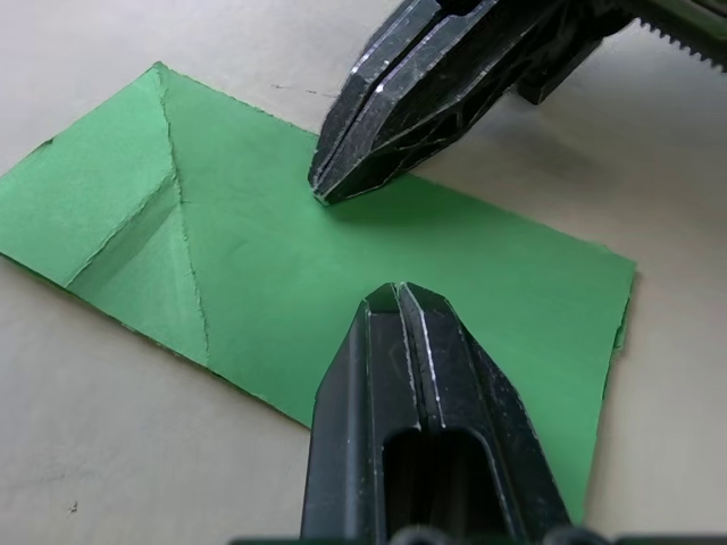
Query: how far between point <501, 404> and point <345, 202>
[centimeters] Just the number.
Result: 6.7
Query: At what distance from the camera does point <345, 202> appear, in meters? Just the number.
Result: 0.115
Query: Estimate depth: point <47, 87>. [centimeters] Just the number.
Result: 13.0
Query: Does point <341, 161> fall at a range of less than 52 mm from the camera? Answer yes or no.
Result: No.
